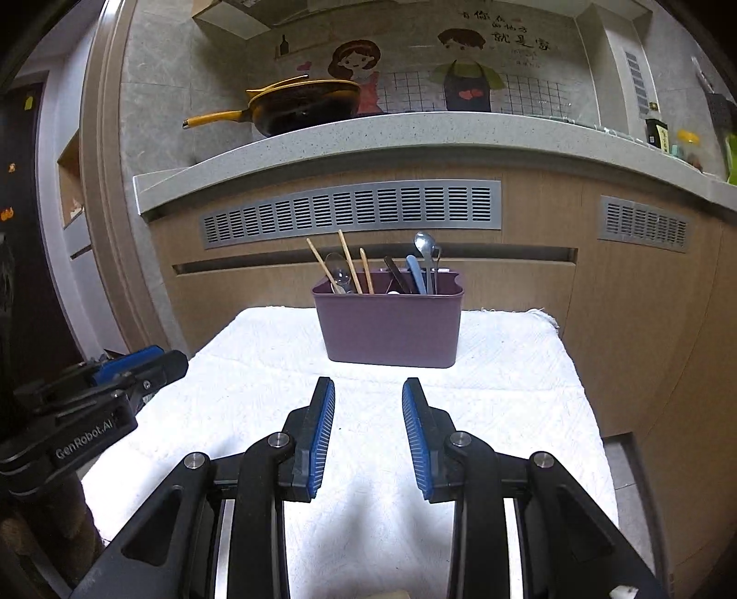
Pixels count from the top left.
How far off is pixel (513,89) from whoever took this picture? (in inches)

Approx. 25.8 in.

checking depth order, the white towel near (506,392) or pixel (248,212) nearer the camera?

The white towel near (506,392).

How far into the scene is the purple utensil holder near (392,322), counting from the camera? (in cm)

Approx. 34.0 cm.

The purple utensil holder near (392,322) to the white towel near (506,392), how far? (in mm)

Approx. 163 mm.

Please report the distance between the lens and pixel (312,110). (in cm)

Approx. 54.4 cm.

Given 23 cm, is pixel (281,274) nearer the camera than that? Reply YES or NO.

NO.

